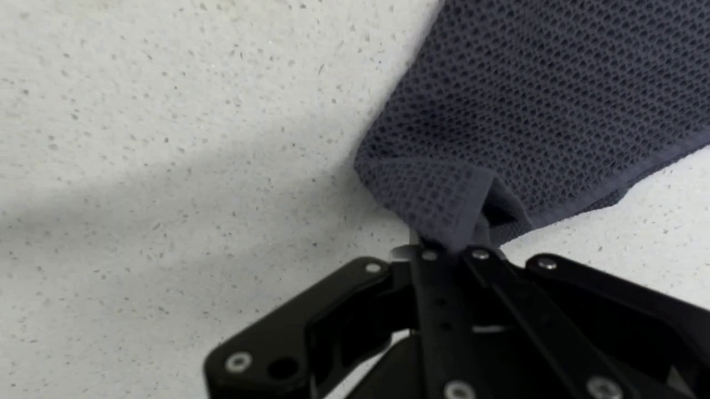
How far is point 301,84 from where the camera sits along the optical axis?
0.657ft

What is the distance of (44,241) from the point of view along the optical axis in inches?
8.53

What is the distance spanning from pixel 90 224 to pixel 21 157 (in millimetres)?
44

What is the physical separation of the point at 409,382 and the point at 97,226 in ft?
0.666

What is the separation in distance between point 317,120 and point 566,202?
15.2cm

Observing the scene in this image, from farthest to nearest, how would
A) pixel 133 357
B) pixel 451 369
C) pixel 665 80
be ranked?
pixel 133 357 > pixel 665 80 > pixel 451 369

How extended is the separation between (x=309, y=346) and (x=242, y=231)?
14.8 cm

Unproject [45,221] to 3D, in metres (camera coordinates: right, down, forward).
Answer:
(-0.164, 0.014, 0.212)

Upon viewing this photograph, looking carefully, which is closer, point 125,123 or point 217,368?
point 217,368

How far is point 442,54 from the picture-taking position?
0.645 ft

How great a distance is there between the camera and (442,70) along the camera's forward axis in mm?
199

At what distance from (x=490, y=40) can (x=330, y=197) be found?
0.114 metres

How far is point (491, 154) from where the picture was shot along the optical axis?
224mm

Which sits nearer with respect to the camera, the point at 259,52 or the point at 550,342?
the point at 550,342

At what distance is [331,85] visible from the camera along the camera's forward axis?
202 millimetres

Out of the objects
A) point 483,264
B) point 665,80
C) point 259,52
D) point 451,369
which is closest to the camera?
point 451,369

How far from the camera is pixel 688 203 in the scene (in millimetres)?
262

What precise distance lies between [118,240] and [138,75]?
92 millimetres

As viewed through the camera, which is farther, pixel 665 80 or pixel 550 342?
pixel 665 80

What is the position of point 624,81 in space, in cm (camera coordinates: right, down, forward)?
(14.1, -6.0, 21.5)

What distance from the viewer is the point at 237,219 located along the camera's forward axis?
0.226 metres

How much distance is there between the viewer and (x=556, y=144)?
0.224 m

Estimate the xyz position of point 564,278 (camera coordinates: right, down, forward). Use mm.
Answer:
(58, 23, 114)
